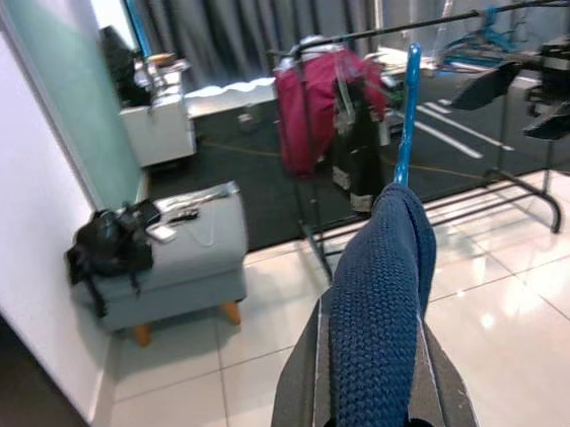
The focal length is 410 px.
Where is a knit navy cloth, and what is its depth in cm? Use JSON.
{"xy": [386, 266], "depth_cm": 9.1}
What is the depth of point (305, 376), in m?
0.072
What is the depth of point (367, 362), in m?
0.070
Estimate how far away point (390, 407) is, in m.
0.065
